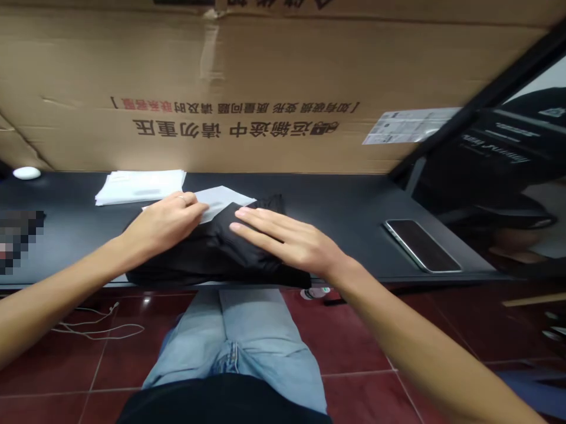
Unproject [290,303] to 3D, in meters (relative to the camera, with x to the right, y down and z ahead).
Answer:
(0.031, 0.690, 1.155)

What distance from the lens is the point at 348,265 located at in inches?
11.39

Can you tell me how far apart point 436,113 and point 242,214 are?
1.873 feet

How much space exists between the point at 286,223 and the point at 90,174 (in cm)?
54.1

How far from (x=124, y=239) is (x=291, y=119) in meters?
0.451

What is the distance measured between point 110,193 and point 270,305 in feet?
1.604

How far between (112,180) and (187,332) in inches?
19.29

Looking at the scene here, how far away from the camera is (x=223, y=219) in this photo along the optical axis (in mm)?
250

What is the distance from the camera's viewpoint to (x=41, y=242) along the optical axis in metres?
0.278

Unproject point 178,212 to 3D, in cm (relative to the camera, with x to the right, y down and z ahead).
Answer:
(-13.3, 0.1, 21.9)

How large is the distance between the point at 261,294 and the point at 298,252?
26.7 cm

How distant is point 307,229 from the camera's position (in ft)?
0.846

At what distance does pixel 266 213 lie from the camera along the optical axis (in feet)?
0.878

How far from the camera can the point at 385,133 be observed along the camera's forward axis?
565 mm

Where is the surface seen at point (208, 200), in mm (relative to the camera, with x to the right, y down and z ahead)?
(-143, -29, 342)

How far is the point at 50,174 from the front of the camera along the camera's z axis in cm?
34.5

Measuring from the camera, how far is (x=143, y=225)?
0.669 ft

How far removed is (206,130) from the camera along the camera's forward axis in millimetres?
376
